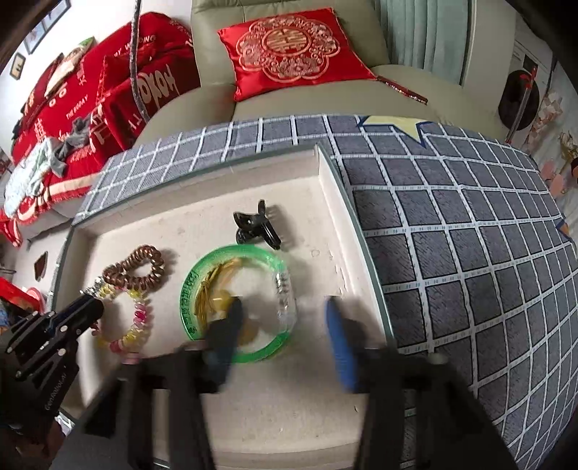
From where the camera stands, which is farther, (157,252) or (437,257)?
(157,252)

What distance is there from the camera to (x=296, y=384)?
0.11 m

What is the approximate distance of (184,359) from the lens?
0.225 feet

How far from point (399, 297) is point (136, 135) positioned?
0.80 m

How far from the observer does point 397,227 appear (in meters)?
0.15

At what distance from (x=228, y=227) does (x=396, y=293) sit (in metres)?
0.13

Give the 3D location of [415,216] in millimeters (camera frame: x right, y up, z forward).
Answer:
(107, 25, 155)

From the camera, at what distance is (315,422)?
10.0 cm

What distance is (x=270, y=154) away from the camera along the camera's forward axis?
0.16 m

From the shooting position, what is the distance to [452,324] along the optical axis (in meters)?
0.11

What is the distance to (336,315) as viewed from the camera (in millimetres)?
97

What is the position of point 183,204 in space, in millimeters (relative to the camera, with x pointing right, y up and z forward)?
(-92, 40, 188)

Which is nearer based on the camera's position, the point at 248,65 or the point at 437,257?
the point at 437,257

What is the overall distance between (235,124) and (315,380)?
28.4 cm

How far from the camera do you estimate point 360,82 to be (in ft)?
1.47

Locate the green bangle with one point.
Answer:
[253,356]

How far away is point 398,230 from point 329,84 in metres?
0.52

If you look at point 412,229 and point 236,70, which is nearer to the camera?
point 412,229
